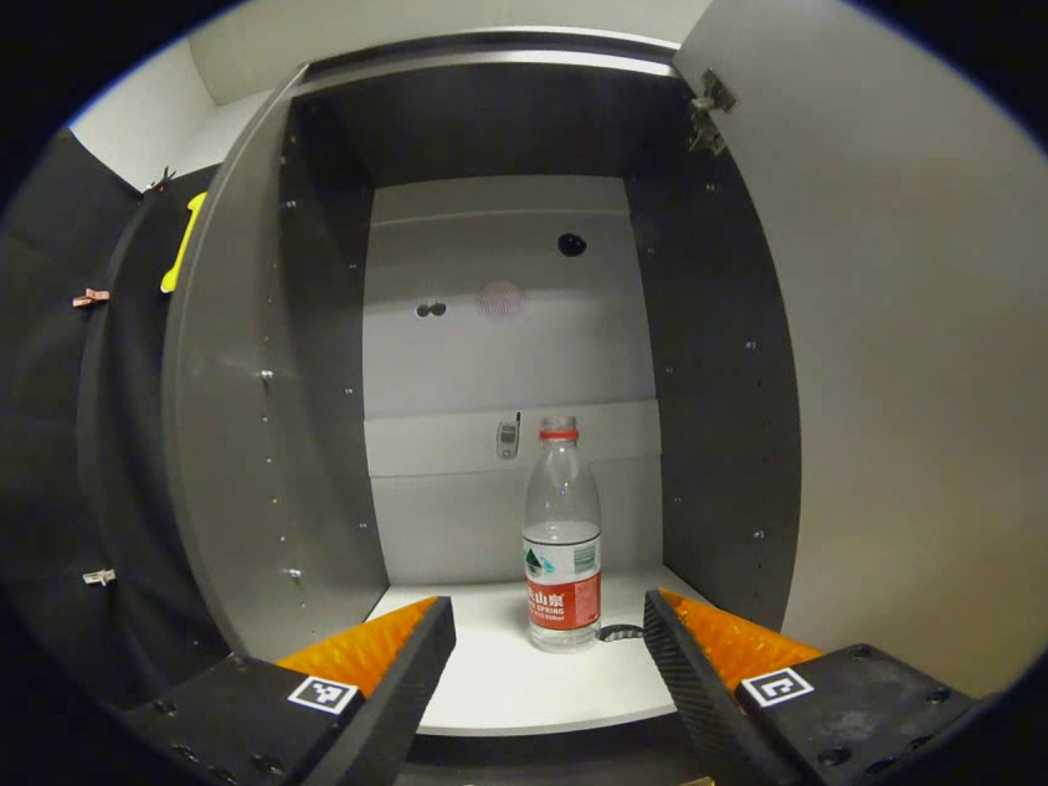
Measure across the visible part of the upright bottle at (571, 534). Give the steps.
Real size ~ 6.1 cm
Edge pixels: (522, 536), (601, 533)
Apparent size = sqrt((601 - 522)**2 + (536 - 533)**2) = 79 px
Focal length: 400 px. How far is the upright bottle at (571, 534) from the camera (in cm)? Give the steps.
Depth = focal length * real size / apparent size = 400 * 6.1 / 79 = 30.9 cm
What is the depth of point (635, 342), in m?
0.484
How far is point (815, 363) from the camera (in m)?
0.191
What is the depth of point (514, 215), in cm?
48.1
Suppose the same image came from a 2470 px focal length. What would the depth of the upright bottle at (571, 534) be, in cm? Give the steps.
Depth = focal length * real size / apparent size = 2470 * 6.1 / 79 = 190.7 cm
